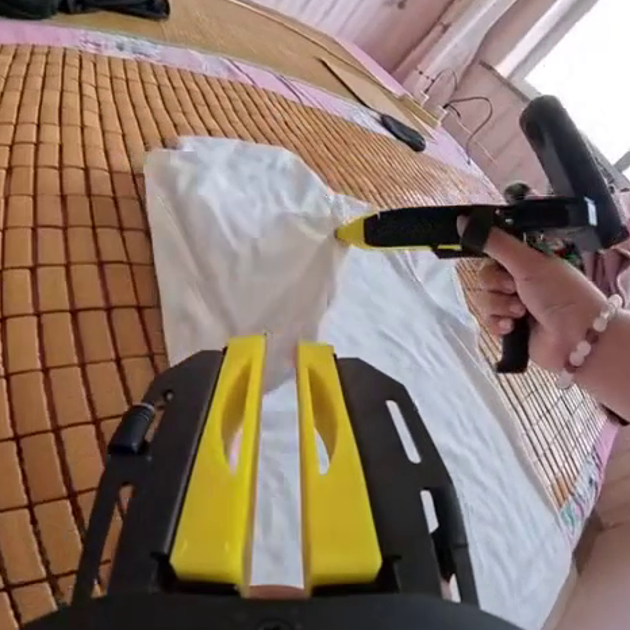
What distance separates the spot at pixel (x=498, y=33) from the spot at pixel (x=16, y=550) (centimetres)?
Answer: 264.4 centimetres
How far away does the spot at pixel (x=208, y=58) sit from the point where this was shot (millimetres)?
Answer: 691 millimetres
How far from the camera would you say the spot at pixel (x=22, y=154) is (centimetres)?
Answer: 29.6 centimetres
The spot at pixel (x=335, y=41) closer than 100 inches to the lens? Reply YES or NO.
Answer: YES
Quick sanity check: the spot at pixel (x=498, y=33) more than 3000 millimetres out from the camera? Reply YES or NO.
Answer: NO
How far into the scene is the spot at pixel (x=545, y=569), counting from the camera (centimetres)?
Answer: 38.0 centimetres
